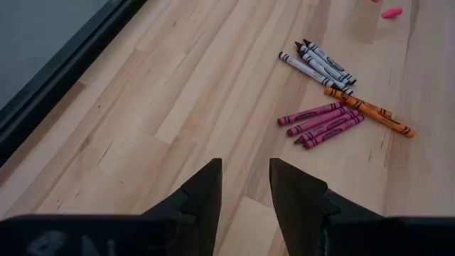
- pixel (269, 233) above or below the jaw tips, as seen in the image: Below.
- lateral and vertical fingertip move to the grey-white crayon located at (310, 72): Right by 3.7 inches, then up by 1.0 inches.
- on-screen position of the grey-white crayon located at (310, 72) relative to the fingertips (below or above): Above.
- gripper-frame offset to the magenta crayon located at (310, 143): Right by 3.1 inches, then down by 1.8 inches, then forward by 5.5 inches.
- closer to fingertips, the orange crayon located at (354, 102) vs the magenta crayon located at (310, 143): The magenta crayon.
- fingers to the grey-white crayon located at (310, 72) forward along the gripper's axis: 8.2 inches.
